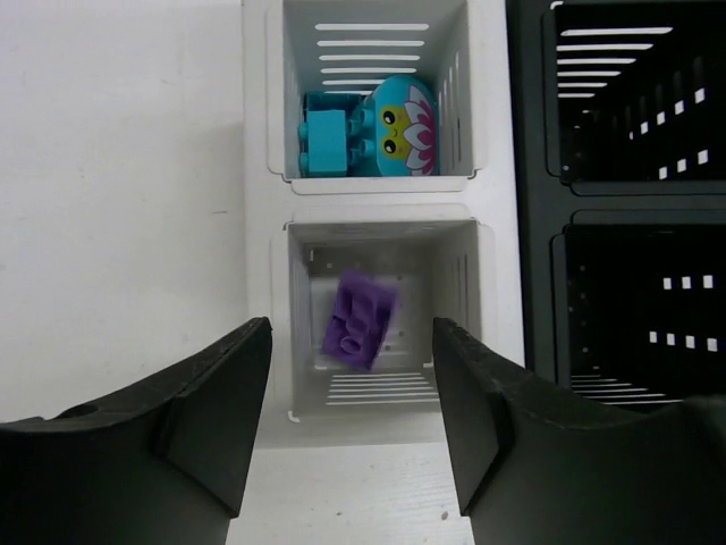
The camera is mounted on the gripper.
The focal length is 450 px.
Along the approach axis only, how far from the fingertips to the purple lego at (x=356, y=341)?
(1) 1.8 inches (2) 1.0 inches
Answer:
1
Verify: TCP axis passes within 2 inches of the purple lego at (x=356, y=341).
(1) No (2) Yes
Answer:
1
